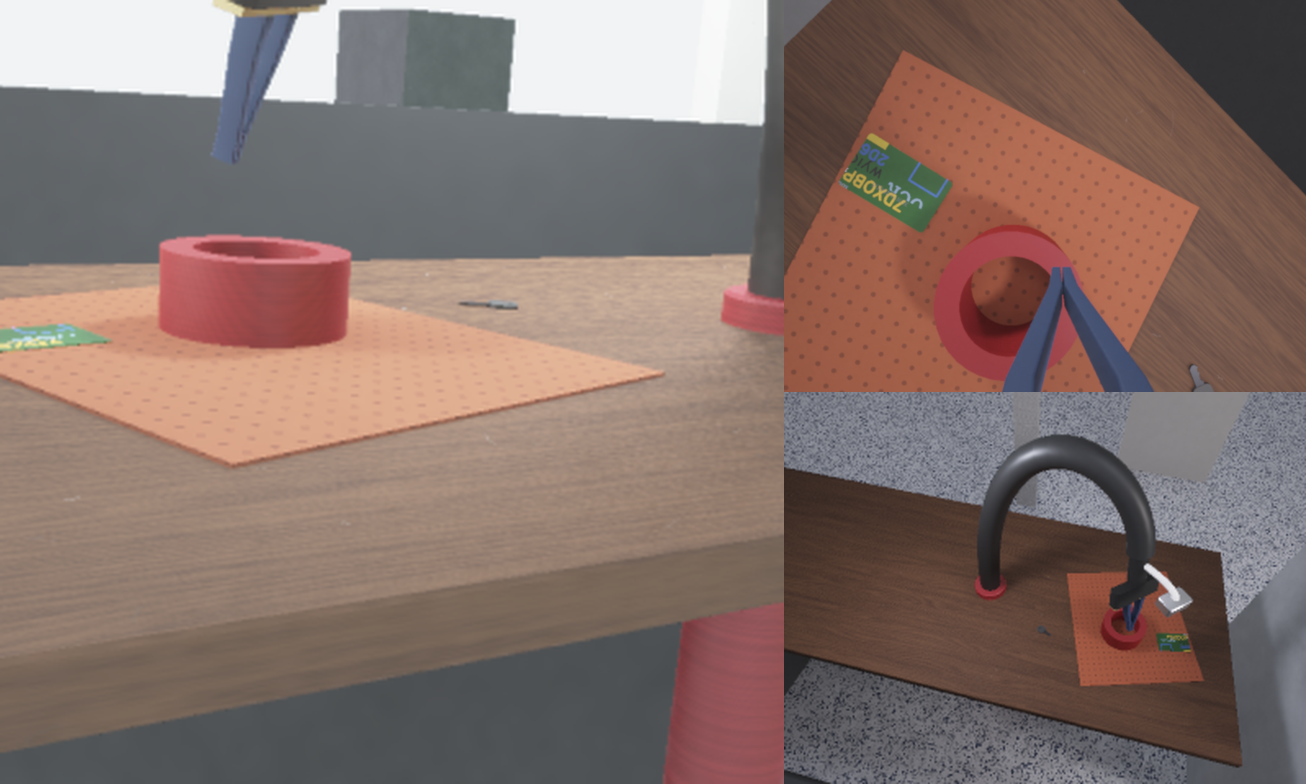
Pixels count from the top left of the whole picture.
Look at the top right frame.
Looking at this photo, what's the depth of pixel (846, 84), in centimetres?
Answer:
23.3
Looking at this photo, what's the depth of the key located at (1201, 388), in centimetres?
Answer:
26.0
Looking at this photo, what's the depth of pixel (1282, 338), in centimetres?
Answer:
27.1
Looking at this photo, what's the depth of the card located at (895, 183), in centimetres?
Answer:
23.4
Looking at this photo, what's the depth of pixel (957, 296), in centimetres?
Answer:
19.3
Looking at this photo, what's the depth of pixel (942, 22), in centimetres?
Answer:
24.1
